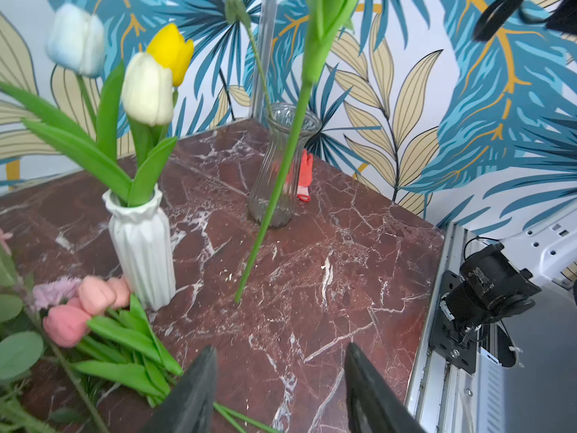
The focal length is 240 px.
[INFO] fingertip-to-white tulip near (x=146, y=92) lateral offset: 9.5 cm to the left
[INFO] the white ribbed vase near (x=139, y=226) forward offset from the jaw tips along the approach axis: 16.3 cm
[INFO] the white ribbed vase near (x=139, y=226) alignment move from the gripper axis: 14.9 cm to the left, 3.8 cm down
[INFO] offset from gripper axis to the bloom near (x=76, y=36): 14.2 cm to the left, 11.6 cm up
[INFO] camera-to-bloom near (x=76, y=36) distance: 16.9 cm
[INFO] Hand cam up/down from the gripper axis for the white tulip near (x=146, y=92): Up
